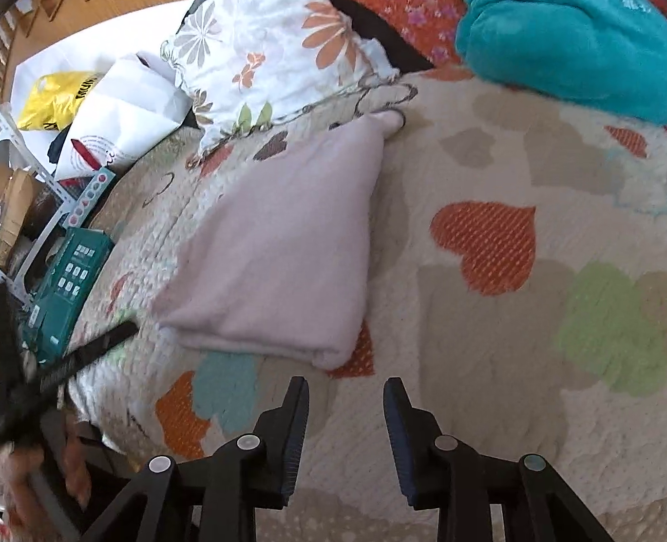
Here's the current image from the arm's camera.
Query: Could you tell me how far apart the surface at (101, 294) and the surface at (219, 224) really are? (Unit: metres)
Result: Looks like 0.382 metres.
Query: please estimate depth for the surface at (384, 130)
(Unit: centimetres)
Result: Around 29.4 centimetres.
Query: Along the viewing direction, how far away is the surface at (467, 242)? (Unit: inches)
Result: I'd estimate 8.0 inches.
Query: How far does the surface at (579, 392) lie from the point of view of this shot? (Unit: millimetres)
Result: 112 millimetres.
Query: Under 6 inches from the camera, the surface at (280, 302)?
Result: No
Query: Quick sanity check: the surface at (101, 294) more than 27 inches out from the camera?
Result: No
